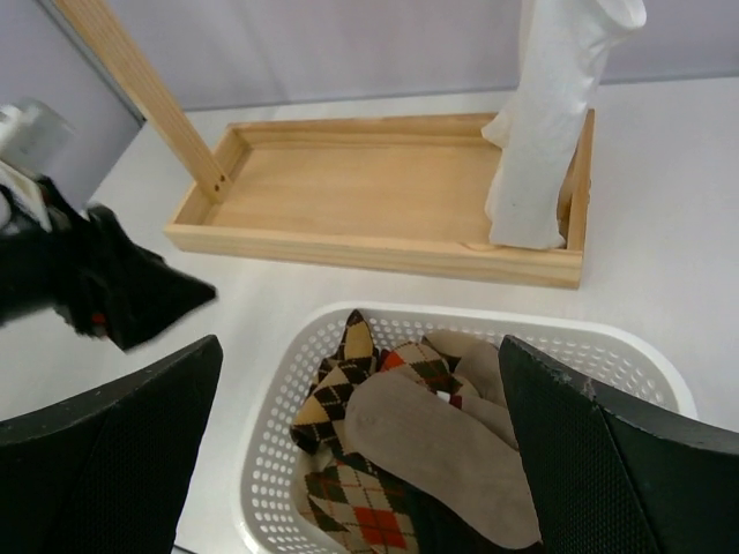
Prompt: Determine whether the white basket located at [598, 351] is within 20 centimetres of the end-effector fingertips.
Response: no

Prompt: how far left or right do the fingers have to go to be in line with the white garment located at [573, 35]
Answer in centimetres.
Response: right: 12.4 centimetres

Prompt: Quick check: fingertips to the white garment located at [573, 35], along the approach axis, how far? Answer in centimetres.
Response: 19.8 centimetres

Prompt: how far till the fingertips are even with the tan ribbed sock located at [434, 447]
Answer in centimetres.
Response: 5.2 centimetres

Prompt: In order to align with the tan ribbed sock located at [434, 447], should the arm translate left or right?
Response: right

